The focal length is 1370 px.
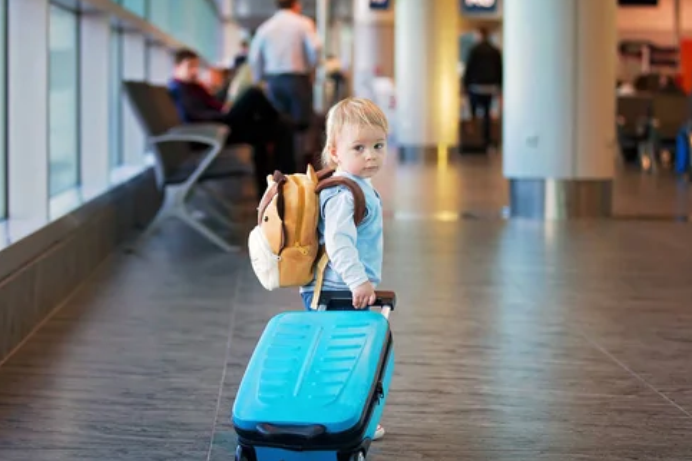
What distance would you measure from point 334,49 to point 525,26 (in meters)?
39.2

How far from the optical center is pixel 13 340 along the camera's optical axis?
5.18m

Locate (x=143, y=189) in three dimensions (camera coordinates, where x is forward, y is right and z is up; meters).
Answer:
(10.85, -1.61, 0.33)

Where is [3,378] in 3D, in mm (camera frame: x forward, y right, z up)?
(4636, -1167, -505)

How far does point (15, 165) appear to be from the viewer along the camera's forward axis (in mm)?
6716

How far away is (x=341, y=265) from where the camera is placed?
346 centimetres

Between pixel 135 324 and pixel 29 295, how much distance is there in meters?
0.49

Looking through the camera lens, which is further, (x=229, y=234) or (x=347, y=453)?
(x=229, y=234)

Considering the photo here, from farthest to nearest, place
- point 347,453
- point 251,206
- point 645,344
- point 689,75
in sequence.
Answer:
1. point 689,75
2. point 251,206
3. point 645,344
4. point 347,453

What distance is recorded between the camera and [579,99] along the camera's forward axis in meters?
10.7

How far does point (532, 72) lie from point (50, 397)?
7092 mm

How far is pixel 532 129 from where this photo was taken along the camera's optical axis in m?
10.8

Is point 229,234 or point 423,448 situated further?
point 229,234

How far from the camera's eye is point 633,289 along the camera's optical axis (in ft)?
22.5

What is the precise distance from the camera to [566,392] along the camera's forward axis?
14.5ft

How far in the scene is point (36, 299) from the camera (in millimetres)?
5729

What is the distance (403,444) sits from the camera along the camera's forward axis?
12.2 ft

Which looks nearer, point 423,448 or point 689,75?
point 423,448

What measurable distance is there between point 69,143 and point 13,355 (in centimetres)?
440

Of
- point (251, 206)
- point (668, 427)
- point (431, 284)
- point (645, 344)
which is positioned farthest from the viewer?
point (251, 206)

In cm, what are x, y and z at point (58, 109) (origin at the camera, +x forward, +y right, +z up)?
(896, -190, 80)

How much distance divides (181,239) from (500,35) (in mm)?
30481

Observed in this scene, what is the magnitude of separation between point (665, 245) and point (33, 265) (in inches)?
182
